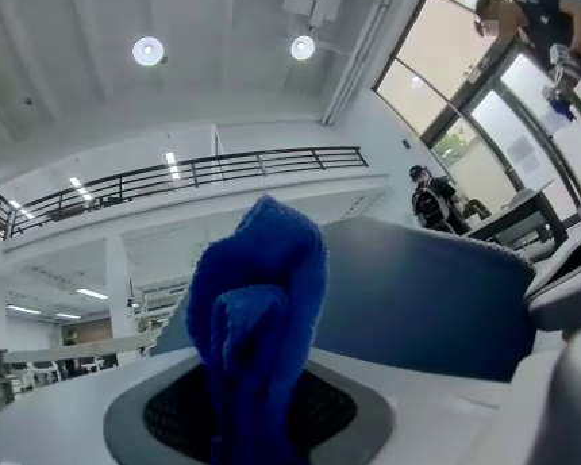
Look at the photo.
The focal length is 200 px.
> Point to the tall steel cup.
I can't spot any tall steel cup.
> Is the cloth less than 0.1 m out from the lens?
yes
